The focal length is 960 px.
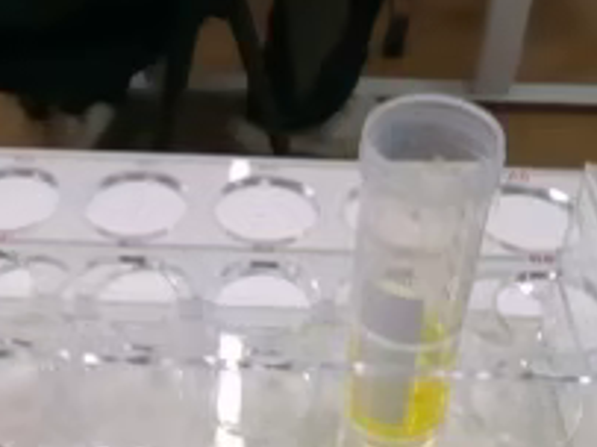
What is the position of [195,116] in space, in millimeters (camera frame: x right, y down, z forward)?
(-178, -181, 1621)

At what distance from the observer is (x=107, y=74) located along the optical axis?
3.291 ft

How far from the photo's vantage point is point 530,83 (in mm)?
1849

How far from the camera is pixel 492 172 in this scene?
0.663ft

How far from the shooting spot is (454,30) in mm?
1999

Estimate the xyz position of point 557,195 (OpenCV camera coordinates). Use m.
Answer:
(0.075, -0.008, 0.286)

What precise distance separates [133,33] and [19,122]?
2.461 ft

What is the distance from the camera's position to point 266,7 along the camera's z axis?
1108 millimetres

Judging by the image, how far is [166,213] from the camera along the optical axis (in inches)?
10.45

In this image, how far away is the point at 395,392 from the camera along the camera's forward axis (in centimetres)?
23.6

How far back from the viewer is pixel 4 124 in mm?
1665

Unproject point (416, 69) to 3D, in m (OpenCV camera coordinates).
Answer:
(0.222, -0.297, 1.879)

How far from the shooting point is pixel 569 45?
196.3cm
